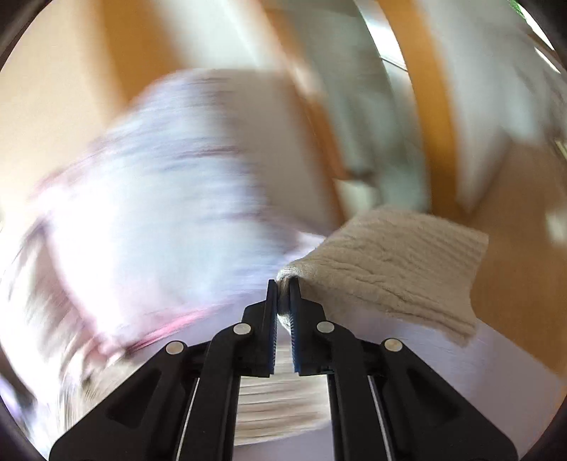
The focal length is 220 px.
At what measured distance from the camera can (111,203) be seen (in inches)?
7.16

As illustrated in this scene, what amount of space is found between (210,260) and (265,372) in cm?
17.9

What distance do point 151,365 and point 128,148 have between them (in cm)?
22.7

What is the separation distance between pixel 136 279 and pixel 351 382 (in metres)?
0.246

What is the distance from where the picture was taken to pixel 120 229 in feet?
0.619

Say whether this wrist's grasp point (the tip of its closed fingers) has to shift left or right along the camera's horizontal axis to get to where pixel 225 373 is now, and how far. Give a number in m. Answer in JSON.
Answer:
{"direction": "left", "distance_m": 0.018}

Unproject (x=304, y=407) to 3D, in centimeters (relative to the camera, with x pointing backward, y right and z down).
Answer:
(-15.3, 1.9, 16.2)

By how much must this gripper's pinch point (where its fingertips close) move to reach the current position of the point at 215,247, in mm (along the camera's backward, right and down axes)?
(-92, -73, -20)

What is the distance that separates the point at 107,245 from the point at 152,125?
0.144m

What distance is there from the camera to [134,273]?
0.203 meters

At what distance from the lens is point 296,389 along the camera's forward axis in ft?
0.567

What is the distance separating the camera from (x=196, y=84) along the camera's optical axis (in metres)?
0.201

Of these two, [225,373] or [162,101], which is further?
[162,101]

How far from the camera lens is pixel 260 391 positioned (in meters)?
0.182

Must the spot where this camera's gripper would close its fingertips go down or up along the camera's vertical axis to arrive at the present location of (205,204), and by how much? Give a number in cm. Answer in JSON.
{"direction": "up", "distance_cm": 6.4}

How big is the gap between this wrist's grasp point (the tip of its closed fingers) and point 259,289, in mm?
139

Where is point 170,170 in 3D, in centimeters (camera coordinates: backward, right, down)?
(-19.4, -11.5, -6.2)

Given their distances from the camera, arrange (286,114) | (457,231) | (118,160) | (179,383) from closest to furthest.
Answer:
(179,383) → (457,231) → (118,160) → (286,114)

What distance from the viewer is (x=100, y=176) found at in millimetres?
177

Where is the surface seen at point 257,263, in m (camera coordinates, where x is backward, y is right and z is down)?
(-0.242, -0.029, 0.036)

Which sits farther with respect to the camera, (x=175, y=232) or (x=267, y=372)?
(x=175, y=232)

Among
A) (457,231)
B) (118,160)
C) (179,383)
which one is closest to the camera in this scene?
(179,383)

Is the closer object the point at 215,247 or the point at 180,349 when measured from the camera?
the point at 180,349

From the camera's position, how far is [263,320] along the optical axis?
0.271 ft

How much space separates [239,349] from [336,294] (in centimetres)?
8.1

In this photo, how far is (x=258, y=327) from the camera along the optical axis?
0.258 ft

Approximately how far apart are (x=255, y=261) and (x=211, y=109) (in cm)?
18.0
